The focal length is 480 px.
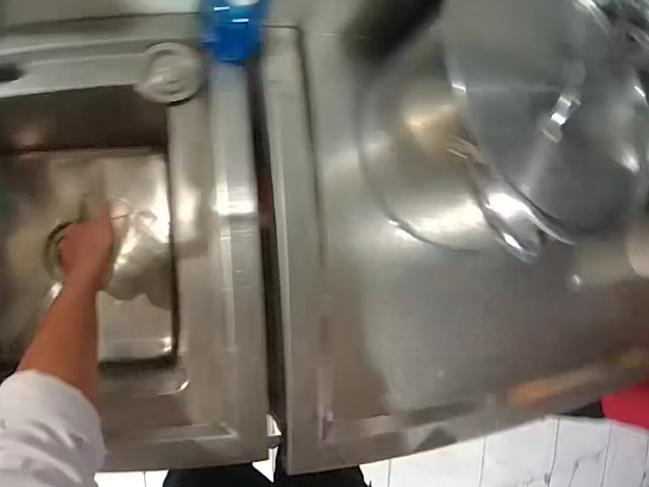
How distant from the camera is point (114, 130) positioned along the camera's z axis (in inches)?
43.02

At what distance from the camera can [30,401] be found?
1.128ft

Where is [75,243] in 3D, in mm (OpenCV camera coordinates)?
(-312, 1, 553)

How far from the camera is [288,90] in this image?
58.6 cm

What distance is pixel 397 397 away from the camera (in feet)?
2.049

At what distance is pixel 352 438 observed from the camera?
589 mm

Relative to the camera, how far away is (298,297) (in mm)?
572

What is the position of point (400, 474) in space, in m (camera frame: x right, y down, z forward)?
(0.299, 0.774, 1.511)

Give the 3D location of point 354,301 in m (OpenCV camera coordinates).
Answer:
(0.038, 0.071, 0.598)

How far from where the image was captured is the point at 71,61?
51.7 centimetres

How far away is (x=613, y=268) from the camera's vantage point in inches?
28.94

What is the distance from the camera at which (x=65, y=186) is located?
3.058 feet
